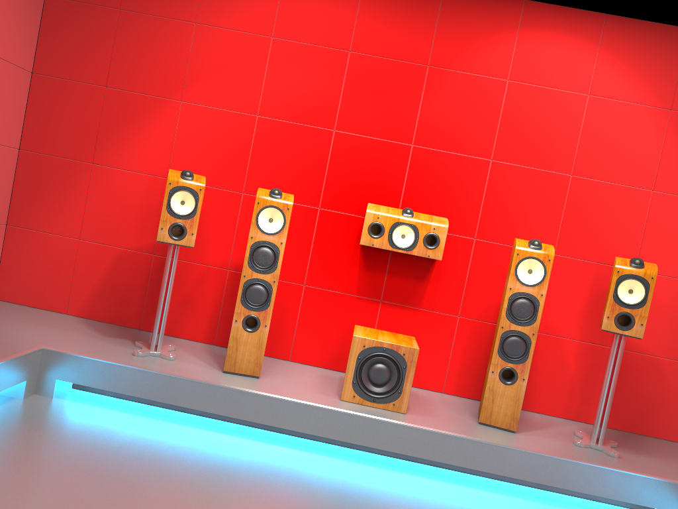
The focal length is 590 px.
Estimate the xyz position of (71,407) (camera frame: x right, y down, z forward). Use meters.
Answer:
(-1.36, 0.78, 2.99)

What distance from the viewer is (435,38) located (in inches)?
144

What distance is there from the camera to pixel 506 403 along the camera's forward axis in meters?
3.18

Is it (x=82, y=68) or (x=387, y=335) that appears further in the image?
(x=82, y=68)

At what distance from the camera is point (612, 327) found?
3.13 metres

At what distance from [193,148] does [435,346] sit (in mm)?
1998

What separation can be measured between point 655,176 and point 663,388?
4.30ft

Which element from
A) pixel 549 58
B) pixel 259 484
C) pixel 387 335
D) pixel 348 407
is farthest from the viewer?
pixel 549 58

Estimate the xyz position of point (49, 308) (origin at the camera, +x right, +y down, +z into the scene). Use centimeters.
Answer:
(-190, 35, 385)

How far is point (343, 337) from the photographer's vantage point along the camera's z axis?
3752 mm

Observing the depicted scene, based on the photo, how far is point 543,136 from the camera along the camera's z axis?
3.63 metres

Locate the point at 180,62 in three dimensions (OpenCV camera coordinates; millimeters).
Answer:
(-1011, -1222, 3744)

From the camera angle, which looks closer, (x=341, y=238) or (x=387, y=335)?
(x=387, y=335)

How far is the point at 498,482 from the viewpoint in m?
3.10

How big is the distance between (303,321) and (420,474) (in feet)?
3.98

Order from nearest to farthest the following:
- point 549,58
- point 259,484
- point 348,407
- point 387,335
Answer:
point 259,484, point 348,407, point 387,335, point 549,58

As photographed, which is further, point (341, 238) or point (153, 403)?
point (341, 238)

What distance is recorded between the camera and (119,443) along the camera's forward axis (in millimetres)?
2678

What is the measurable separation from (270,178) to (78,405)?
5.60 feet

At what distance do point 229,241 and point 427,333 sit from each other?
54.8 inches

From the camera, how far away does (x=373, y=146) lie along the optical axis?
370 centimetres

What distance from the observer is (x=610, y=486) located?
2909mm

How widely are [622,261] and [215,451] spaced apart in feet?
7.64
